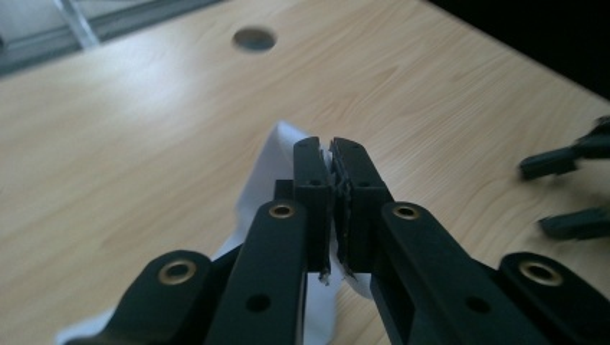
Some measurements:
The point at (366,131) has a depth from the camera of 11.4 in.
The point at (478,16) has a depth from the camera of 20.7 in.
The point at (52,199) has a depth from the camera of 8.9 in.
The point at (30,128) has a depth from the camera of 10.2 in.
The point at (485,61) has a depth from the camera of 14.7 in.
The point at (412,180) has a depth from the camera of 10.4 in.
